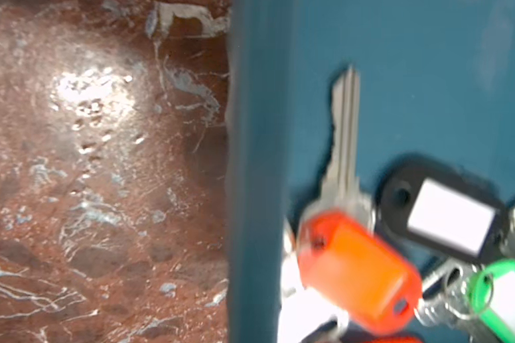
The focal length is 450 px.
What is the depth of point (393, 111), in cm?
12.1
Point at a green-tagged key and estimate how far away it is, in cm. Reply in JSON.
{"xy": [513, 304], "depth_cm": 15.5}
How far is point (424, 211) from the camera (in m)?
0.134
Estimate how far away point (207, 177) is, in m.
0.160
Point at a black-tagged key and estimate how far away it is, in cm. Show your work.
Position in the image: (437, 209)
Opposite edges: (429, 248), (457, 173)
Span in the image = sqrt((457 - 429)**2 + (248 - 173)**2) = 80 px
Physical span ~ 2.4 cm
Depth = focal length * physical span / span in the image = 450 * 2.4 / 80 = 13.5 cm
